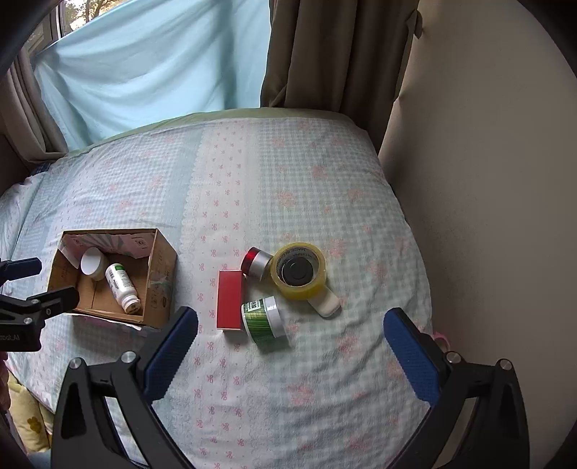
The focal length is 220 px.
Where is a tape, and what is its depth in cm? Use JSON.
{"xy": [297, 266], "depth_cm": 37.1}
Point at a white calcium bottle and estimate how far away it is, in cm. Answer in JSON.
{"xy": [125, 293], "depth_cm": 32.5}
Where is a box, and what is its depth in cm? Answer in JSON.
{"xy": [155, 293], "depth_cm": 30.7}
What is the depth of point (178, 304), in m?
0.371
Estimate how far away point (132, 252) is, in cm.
37.4
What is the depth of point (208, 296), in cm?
38.2
